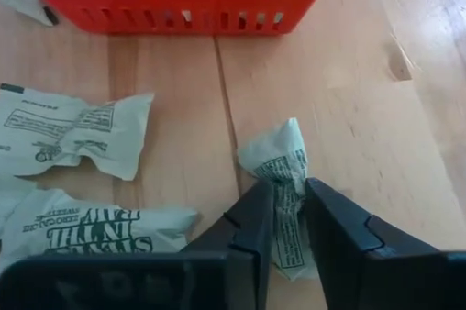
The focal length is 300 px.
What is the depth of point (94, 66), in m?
0.118
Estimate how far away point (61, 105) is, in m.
0.109
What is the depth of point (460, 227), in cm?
11.6
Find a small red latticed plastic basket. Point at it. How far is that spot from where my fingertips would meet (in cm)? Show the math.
Where the fingertips would meet: at (296, 194), depth: about 10.9 cm
Small red latticed plastic basket: at (178, 2), depth: about 10.2 cm
Ahead = object depth - fingertip depth = 10.2 - 10.9 = -0.7 cm
Right of the fingertips: about -4.1 cm
Down from the fingertips: about -6.7 cm
Total distance = sqrt(ahead^2 + right^2 + down^2) = sqrt((-0.7)^2 + (-4.1)^2 + (-6.7)^2) = 7.9 cm
